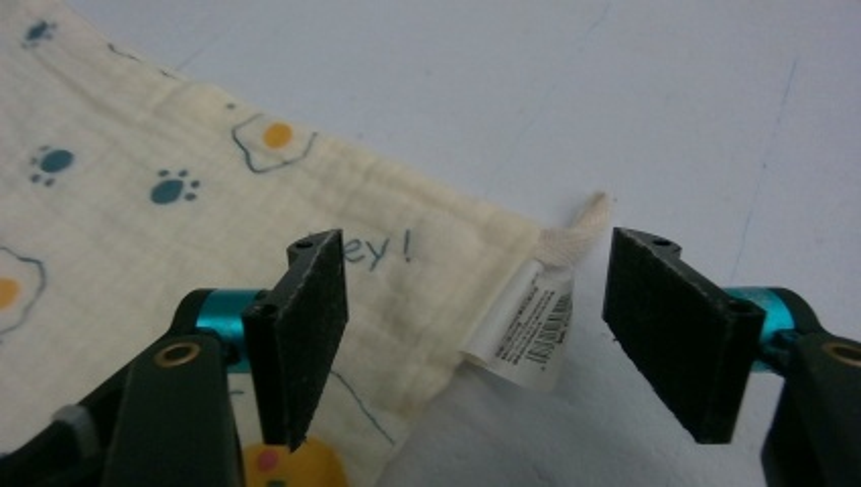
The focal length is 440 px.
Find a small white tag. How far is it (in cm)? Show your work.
Position in the image: (514, 345)
Endpoints: (496, 302), (565, 336)
Size in the image = sqrt((565 - 496)^2 + (336 - 302)^2) = 77 px
Actual size ≈ 2.0 cm
Depth = focal length * actual size / size in the image = 440 * 2.0 / 77 = 11.4 cm
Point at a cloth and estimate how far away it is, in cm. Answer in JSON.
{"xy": [165, 185], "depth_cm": 14.4}
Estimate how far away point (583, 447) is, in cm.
10.1
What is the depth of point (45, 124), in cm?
16.1
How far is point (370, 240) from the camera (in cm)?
13.0
